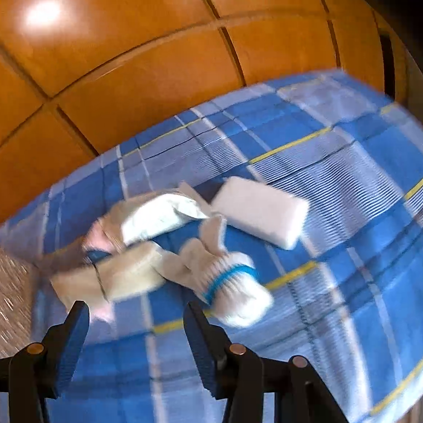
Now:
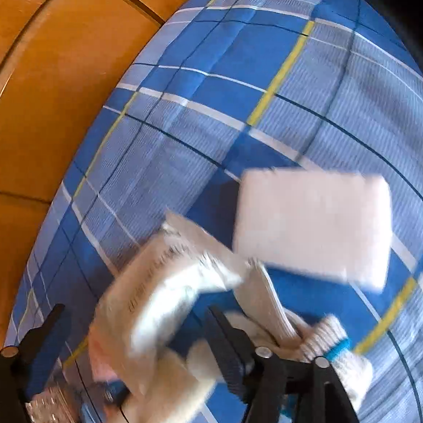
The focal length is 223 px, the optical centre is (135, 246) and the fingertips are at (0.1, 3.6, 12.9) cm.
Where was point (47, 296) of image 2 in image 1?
[61, 208]
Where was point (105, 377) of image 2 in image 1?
[92, 246]
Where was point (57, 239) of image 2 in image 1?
[93, 175]
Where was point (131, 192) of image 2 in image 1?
[164, 167]
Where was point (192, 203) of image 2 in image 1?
[197, 183]
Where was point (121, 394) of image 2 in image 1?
[98, 258]
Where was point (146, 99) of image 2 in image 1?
[203, 125]
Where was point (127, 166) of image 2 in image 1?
[170, 153]
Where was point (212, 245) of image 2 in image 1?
[198, 199]
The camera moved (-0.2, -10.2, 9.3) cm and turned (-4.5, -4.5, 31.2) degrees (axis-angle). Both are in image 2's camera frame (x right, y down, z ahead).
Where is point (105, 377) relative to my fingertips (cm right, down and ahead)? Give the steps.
In image 1: (92, 246)
Lens distortion: too large to triangulate
Depth by eye ≈ 15.2 cm
Right of the camera ≈ -2.3 cm
Down from the camera ≈ 10.3 cm
From the fingertips = (right, down, depth) - fingertips = (-2.3, 10.3, 15.2) - (0.1, 3.6, 12.9) = (-2.4, 6.7, 2.3) cm
Is that point where the fingertips would close? no
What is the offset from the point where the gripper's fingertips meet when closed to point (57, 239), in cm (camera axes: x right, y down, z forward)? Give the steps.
In image 1: (93, 175)
Lens distortion: small
With the camera's turn undone = (93, 175) rotated by (4.5, 4.5, -31.2) degrees = (74, 185)
Shift in y = 185 - 239 = -54 px
Pixels from centre = 185 - 246 = -61 px
Depth = (focal length × move down - pixels from centre × move ahead) / shift = (223 × (-10.2) - (-61) × 9.3) / (-54) = (-2274.6 - (-567.3)) / (-54) = -1707.3 / (-54) = 31.6 cm
Right of the camera ≈ -11.5 cm
Down from the camera ≈ -0.9 cm
From the fingertips = (right, down, depth) - fingertips = (-11.5, -0.9, 31.6) - (0.1, 3.6, 12.9) = (-11.6, -4.5, 18.7) cm
Is that point where the fingertips would close? no
